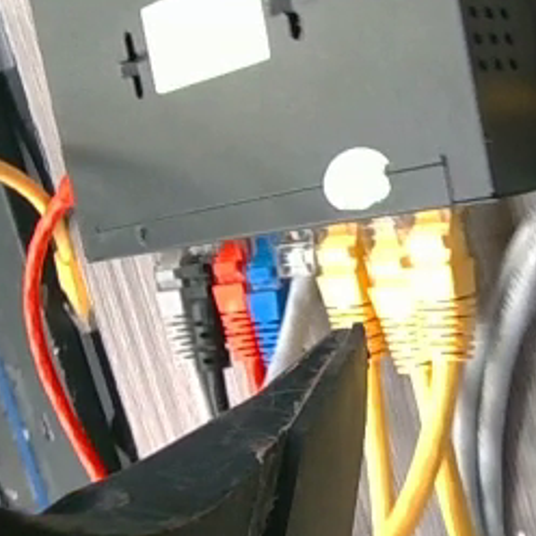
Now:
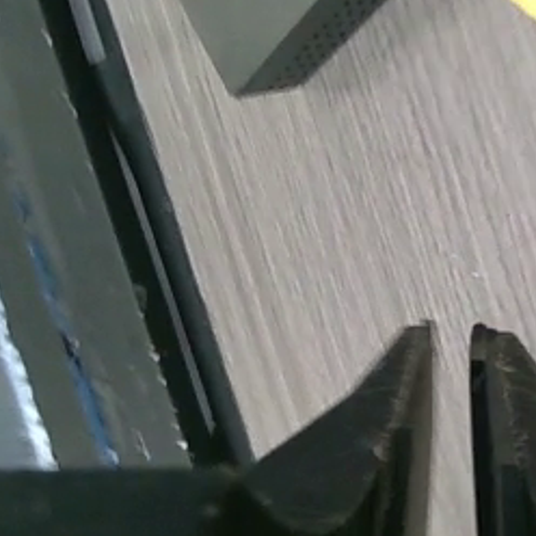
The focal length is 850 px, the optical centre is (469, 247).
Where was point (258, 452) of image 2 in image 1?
[141, 450]
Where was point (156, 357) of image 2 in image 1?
[56, 350]
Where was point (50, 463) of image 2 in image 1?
out of view
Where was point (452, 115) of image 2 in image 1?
hidden
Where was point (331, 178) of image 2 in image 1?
hidden
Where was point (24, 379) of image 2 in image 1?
out of view
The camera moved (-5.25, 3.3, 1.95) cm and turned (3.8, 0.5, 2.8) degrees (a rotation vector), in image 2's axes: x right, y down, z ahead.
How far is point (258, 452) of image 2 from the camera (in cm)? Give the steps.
Match in image 1: (141, 450)
Lens distortion: small
Corrected for the turn = (141, 450) rotated by (-3.8, -0.5, -2.8) degrees = (138, 528)
Disparity in x = 138 - 258 = -120 px
Pixels from centre = 138 - 469 = -331 px
Depth = (focal length · move right - pixels from centre · move ahead) / disparity = (850 · (-5.25) - (-331) · 1.95) / (-120) = (-4462.5 - (-645.45)) / (-120) = -3817.05 / (-120) = 31.8 cm
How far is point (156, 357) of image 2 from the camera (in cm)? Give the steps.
Match in image 1: (56, 350)
Lens distortion: small
Corrected for the turn = (56, 350) rotated by (-3.8, -0.5, -2.8) degrees = (49, 429)
Disparity in x = 49 - 156 = -107 px
Pixels from centre = 49 - 469 = -420 px
Depth = (focal length · move right - pixels from centre · move ahead) / disparity = (850 · (-5.25) - (-420) · 1.95) / (-107) = (-4462.5 - (-819)) / (-107) = -3643.5 / (-107) = 34.1 cm
